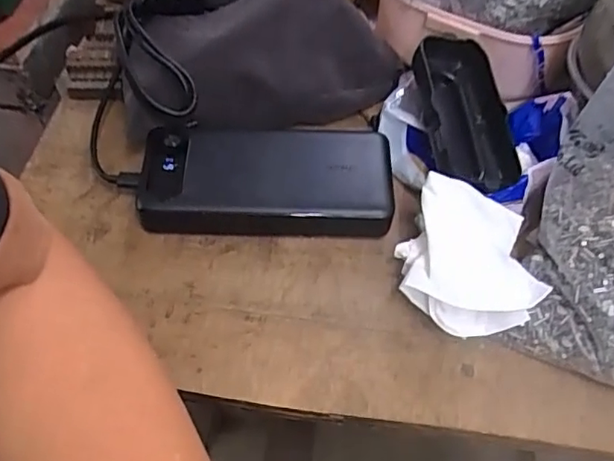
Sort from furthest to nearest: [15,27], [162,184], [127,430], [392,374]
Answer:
1. [15,27]
2. [162,184]
3. [392,374]
4. [127,430]

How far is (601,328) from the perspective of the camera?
302 mm

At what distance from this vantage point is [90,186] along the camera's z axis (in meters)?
0.39

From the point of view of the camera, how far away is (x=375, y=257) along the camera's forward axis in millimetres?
364

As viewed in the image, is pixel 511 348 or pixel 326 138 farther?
pixel 326 138

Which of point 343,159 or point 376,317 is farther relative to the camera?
point 343,159

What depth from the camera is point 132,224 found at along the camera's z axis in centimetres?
36.8

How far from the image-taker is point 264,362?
317 mm

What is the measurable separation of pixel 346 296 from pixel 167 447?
0.18 metres

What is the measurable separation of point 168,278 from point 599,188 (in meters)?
0.25

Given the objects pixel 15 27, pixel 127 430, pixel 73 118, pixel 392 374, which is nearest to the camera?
pixel 127 430

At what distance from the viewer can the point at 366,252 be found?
368mm

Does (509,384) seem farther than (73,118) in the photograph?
No

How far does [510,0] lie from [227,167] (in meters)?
0.22

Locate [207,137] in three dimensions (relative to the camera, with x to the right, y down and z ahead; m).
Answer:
(-0.065, -0.059, 0.391)

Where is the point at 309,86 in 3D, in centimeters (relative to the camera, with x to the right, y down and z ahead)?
(0.1, -9.7, 42.1)

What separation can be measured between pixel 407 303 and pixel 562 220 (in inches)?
3.74

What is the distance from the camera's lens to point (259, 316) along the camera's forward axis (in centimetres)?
33.5

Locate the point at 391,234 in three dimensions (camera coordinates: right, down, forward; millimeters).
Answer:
(53, 4, 377)

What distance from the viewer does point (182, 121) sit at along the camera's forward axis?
38.1 centimetres

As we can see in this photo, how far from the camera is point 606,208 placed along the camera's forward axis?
32.4 centimetres

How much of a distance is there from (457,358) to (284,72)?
223 mm

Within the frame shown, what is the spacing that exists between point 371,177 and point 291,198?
53 millimetres
